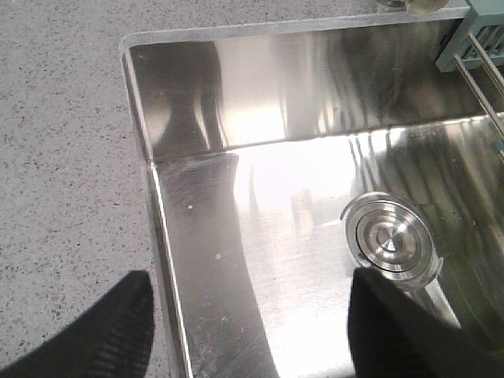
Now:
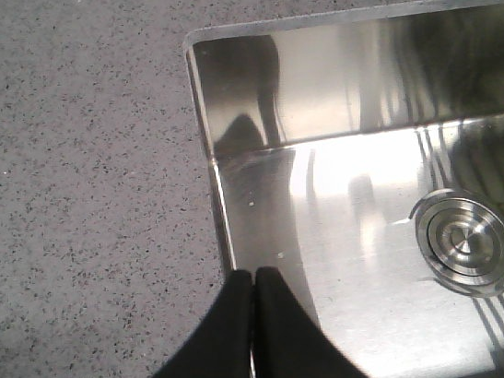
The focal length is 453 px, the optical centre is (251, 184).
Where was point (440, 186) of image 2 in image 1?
[369, 189]
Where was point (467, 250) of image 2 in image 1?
[392, 248]
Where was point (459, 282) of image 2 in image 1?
[385, 278]
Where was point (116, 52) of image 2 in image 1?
[50, 51]
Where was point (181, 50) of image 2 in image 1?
[116, 52]
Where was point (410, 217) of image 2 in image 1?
[341, 218]
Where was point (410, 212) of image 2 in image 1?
[341, 213]
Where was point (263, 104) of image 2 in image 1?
[203, 110]
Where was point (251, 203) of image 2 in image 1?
[190, 206]
